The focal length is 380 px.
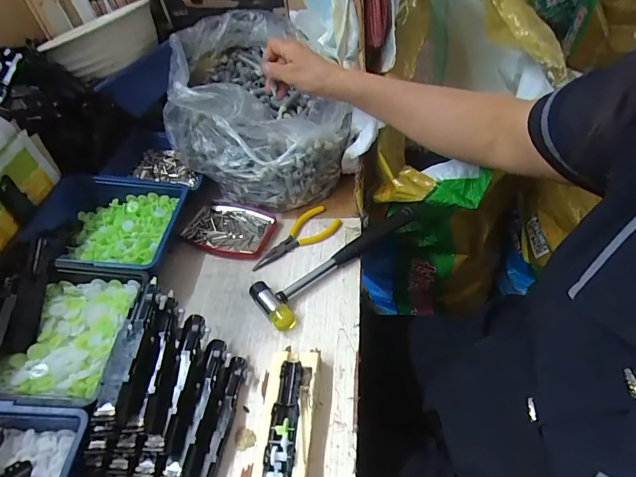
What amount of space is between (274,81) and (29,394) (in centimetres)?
42.9

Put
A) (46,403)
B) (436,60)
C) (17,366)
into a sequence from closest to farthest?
1. (46,403)
2. (17,366)
3. (436,60)

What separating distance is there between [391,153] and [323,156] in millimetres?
100

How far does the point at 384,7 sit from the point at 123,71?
1.281 feet

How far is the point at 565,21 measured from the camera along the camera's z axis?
1.58 m

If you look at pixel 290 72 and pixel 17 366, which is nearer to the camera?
pixel 17 366

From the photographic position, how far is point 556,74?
476 mm

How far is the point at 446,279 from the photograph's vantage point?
674 mm

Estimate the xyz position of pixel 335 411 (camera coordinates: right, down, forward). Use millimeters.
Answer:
(16, 161, 350)

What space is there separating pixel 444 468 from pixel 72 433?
0.34 meters

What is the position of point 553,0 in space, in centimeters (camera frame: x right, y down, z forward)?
(96.8, -97.8, 155.9)

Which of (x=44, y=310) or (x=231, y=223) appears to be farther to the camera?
(x=231, y=223)

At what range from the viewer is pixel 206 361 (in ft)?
1.19

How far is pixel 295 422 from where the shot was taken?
32.6 cm

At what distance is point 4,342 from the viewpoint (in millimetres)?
354

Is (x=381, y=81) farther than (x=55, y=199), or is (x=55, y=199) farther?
(x=55, y=199)

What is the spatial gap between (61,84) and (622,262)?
0.61 meters

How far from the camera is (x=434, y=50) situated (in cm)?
70.9

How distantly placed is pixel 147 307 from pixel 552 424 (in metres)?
0.32

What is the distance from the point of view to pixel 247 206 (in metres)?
0.53

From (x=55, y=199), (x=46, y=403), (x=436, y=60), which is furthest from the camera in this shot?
(x=436, y=60)

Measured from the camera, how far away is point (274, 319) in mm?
400

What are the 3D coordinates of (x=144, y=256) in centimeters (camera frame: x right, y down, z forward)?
(-20.7, 2.1, 45.0)
